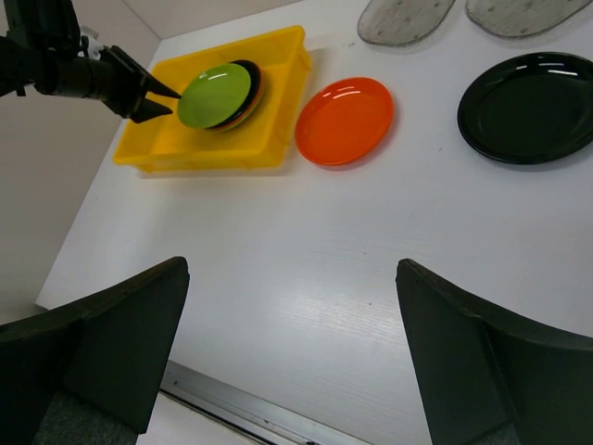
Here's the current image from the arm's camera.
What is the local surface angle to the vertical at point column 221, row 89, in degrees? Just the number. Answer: 77
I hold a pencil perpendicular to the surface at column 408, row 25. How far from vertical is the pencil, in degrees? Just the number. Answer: 2
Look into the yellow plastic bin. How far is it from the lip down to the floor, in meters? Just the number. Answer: 0.058
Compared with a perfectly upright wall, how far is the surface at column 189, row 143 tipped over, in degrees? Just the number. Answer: 90
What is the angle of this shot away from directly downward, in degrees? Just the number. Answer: 37
